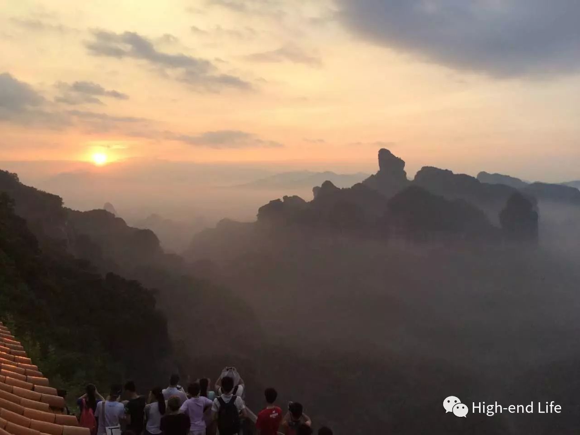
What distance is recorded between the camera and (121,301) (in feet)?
125

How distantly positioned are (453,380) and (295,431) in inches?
2391

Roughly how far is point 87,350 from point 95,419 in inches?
877

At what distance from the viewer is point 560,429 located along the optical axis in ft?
163

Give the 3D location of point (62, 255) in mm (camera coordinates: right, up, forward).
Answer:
(-24575, -4089, 42498)

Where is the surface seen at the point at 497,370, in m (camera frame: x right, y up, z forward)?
(34.53, -25.57, 65.62)

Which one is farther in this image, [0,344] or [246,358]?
[246,358]

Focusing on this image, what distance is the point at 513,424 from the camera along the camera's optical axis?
170 feet

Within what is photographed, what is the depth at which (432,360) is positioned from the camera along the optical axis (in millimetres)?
66242

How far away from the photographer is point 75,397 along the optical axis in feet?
43.5

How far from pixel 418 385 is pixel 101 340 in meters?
43.9

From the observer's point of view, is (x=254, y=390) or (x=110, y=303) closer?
(x=110, y=303)

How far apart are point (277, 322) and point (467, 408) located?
1407 inches

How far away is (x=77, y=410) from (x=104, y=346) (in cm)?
2424

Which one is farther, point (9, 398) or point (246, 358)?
point (246, 358)

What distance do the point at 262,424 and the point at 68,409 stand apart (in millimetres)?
5290

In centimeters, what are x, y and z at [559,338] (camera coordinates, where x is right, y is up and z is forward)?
(5288, -2385, 7724)

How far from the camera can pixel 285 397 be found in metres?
50.1

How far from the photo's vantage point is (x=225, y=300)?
215 ft

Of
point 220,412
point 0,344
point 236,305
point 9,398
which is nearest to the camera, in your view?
point 9,398

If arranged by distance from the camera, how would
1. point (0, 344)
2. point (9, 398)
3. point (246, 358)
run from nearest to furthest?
point (9, 398) → point (0, 344) → point (246, 358)

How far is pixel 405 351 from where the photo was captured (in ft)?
229

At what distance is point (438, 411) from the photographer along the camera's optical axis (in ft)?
164
